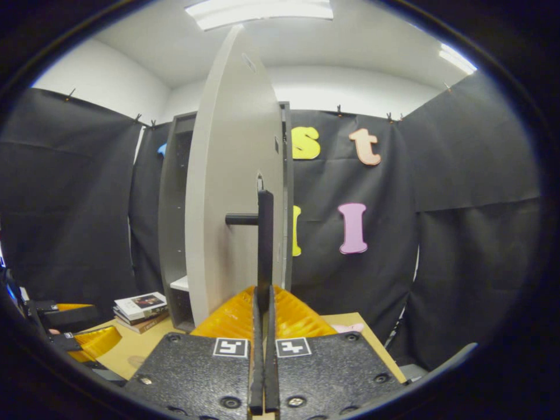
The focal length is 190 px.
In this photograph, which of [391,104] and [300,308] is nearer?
[300,308]

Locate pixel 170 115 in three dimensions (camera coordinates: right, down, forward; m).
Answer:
(-0.839, -0.865, 1.103)

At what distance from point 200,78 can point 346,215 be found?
5.550 feet

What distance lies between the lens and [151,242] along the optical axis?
2.250 feet

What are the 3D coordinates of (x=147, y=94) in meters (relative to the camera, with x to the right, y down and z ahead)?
(-1.040, -1.101, 0.939)

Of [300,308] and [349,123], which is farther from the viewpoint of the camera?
[349,123]

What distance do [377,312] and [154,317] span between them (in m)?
1.063

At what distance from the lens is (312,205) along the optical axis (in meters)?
0.869

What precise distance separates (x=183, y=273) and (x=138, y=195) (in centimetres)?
54.9

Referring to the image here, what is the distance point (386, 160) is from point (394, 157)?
0.074m

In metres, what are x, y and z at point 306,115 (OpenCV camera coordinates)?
(0.165, -0.615, 0.938)

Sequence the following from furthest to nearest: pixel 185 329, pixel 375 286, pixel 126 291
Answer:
pixel 375 286, pixel 126 291, pixel 185 329

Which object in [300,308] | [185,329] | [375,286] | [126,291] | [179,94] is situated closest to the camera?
[300,308]

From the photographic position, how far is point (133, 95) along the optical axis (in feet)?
2.687

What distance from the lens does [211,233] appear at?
12.2 cm

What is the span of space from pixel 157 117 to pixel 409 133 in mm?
1804

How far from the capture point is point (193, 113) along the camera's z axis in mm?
414

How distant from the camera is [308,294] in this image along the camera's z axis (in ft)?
2.659

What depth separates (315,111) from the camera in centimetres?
93.8

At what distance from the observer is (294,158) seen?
2.924 ft

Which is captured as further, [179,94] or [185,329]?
[179,94]

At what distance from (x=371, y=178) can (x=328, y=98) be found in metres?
0.637

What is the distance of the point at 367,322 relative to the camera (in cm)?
77.8
